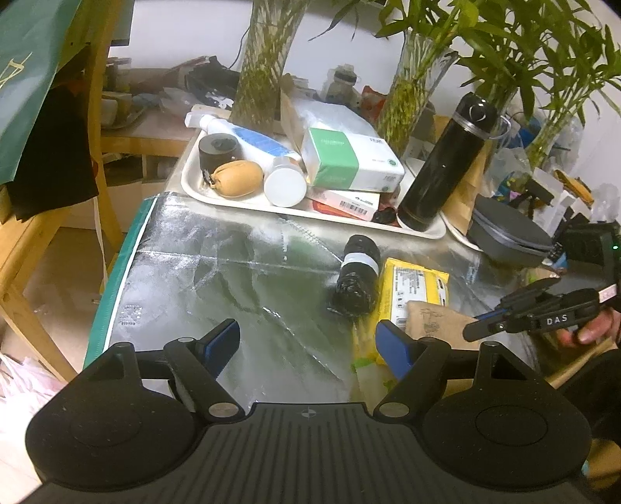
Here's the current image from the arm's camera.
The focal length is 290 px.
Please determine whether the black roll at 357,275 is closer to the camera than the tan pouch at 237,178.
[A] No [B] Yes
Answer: B
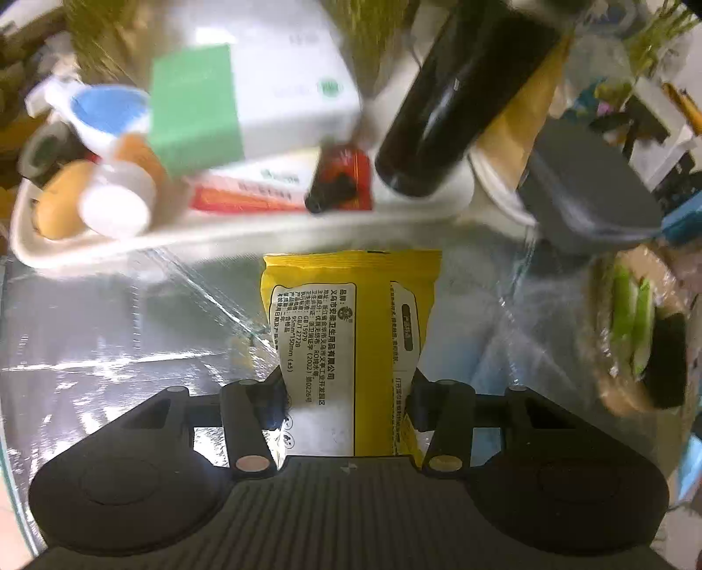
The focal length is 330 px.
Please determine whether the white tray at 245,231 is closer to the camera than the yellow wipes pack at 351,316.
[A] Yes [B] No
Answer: B
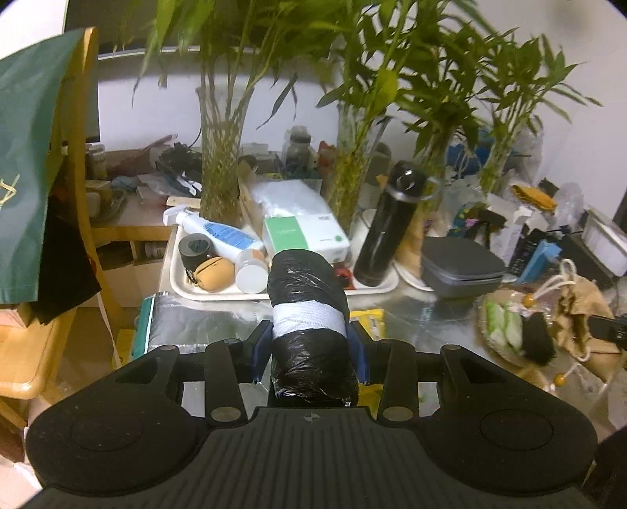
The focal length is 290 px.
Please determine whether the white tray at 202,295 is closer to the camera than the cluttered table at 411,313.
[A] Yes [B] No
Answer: A
